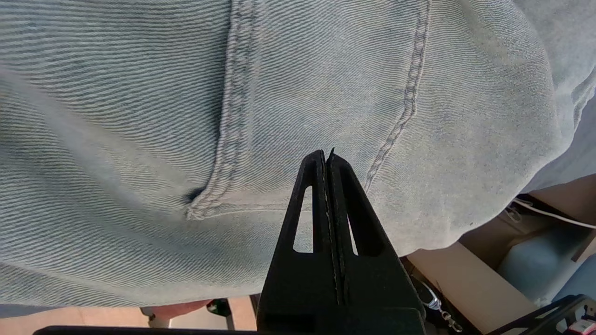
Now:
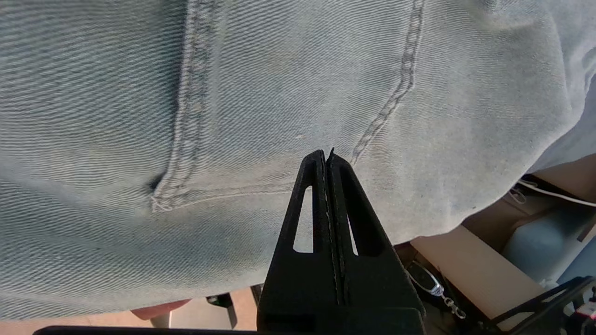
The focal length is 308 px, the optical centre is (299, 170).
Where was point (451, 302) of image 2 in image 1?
[449, 316]
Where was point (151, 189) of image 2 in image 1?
[189, 199]
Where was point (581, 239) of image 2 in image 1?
[575, 260]
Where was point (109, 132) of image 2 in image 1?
[166, 153]
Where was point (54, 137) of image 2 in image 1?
[124, 158]
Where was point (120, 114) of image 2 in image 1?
[176, 140]
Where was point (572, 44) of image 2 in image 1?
[557, 80]
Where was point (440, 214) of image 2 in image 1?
[442, 230]
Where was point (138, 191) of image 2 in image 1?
[177, 201]
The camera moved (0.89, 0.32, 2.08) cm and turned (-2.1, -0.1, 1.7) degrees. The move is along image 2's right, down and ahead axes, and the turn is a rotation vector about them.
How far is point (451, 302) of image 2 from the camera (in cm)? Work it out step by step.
Match in image 1: (449, 316)
Lens distortion: small
Corrected for the turn = (449, 316) rotated by (2.1, 0.1, -1.7) degrees = (451, 298)
Parallax in y = 298 - 302 = -4 px, too small to triangulate
Depth by eye ≈ 47.7 cm
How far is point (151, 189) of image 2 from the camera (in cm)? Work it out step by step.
Match in image 1: (189, 199)
Lens distortion: small
Corrected for the turn = (189, 199) rotated by (2.1, 0.1, -1.7) degrees = (191, 191)
Parallax in x = 191 - 151 = 40 px
Pixels from centre = 191 - 299 = -108 px
Depth = (focal length × move right - pixels from centre × move ahead) / parallax = (308 × 0.89 - (-108) × 2.08) / 40 = (274.12 - (-224.64)) / 40 = 498.76 / 40 = 12.5 cm
